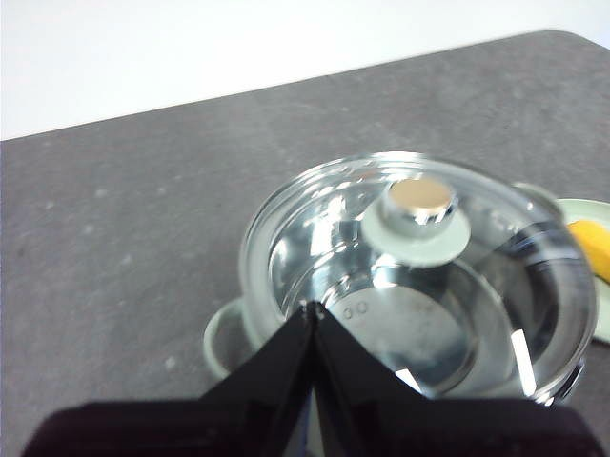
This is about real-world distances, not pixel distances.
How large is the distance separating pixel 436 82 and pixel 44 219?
2.247 feet

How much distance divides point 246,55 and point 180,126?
17.4 centimetres

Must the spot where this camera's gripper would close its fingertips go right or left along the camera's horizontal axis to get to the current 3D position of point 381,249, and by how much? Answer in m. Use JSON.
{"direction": "right", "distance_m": 0.046}

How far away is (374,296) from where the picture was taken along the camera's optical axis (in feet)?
1.488

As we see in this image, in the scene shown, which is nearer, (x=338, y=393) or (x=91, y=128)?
(x=338, y=393)

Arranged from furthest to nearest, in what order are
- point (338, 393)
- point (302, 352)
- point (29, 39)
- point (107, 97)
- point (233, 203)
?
point (107, 97) > point (29, 39) > point (233, 203) > point (302, 352) > point (338, 393)

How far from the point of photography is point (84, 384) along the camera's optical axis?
39.7 centimetres

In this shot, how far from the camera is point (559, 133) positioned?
2.229ft

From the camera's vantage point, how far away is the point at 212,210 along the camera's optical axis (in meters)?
0.563

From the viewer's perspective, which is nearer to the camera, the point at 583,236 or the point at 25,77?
the point at 583,236

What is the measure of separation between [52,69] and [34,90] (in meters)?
0.046

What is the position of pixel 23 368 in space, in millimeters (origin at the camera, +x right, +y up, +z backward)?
(-272, -132, -408)

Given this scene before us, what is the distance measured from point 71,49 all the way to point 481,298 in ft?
2.161

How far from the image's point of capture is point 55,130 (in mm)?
711

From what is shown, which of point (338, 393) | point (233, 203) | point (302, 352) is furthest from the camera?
point (233, 203)

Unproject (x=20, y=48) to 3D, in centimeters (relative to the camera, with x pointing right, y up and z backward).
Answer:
(-41.8, 26.0, -61.9)

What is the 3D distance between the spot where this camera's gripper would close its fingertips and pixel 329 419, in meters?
0.039

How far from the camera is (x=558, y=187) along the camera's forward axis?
58.4cm

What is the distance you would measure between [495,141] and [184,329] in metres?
0.527

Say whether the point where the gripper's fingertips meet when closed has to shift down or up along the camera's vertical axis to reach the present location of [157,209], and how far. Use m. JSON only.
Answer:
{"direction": "up", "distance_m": 0.052}

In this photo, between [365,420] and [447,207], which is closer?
[365,420]

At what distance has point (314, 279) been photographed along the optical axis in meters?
0.410

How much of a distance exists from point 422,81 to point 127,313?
2.149 ft

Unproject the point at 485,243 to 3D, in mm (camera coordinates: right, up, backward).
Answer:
(155, -13, -389)

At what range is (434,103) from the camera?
75.9 centimetres

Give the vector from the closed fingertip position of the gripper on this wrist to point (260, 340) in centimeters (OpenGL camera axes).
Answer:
(-3.4, -4.6, -15.1)

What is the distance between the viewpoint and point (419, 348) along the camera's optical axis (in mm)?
409
